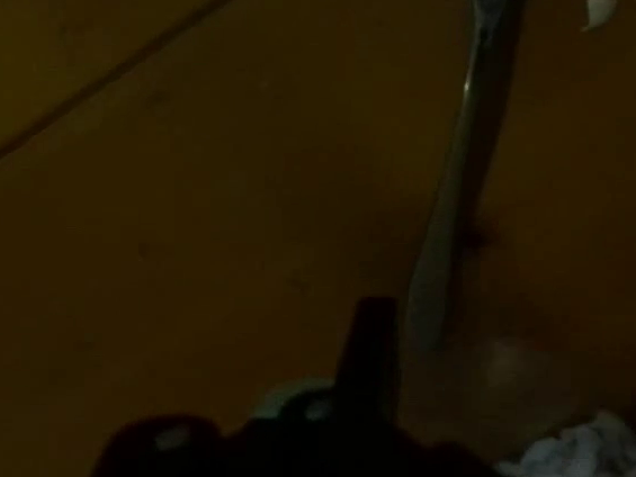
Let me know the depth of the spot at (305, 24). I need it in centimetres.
24.2 cm
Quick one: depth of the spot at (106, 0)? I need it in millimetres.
243 mm
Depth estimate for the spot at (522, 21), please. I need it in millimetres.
237 mm
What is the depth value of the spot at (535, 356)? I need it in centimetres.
28.7 cm
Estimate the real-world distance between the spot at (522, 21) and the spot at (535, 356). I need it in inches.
4.7 in
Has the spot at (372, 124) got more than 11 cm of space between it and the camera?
yep
